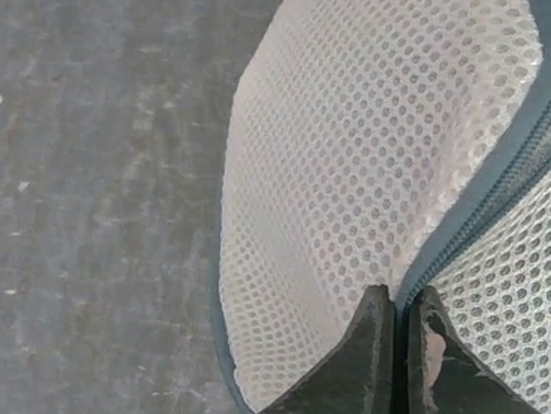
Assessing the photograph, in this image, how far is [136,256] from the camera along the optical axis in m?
0.371

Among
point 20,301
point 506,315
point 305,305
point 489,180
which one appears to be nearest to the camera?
point 489,180

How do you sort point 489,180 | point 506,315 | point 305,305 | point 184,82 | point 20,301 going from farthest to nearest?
point 20,301 > point 184,82 > point 305,305 > point 506,315 > point 489,180

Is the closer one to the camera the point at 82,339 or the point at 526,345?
the point at 526,345

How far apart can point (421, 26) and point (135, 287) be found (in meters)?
0.257

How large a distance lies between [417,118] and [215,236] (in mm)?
218

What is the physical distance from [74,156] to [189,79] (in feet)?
0.261

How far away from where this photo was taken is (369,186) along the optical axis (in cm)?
15.7

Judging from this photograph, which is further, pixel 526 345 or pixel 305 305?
pixel 305 305

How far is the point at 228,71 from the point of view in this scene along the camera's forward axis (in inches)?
14.15

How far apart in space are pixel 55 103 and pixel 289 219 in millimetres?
259

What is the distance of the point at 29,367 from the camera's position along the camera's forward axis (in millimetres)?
392

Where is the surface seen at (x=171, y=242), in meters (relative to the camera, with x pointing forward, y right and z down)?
(0.363, -0.053, 0.019)

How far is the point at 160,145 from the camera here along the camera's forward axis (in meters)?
0.372

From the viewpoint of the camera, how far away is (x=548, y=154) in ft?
0.391

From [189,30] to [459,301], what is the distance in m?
0.273

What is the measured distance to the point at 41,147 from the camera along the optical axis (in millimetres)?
402

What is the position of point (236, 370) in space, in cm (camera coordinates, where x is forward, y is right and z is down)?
(20.7, -1.1, 5.0)

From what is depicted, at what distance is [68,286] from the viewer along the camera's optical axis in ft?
1.267

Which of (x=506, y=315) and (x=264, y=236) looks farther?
(x=264, y=236)

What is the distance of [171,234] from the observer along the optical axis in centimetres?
36.4

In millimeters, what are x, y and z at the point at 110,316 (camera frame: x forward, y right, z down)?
(374, -86, 59)

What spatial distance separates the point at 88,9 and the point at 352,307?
302 millimetres
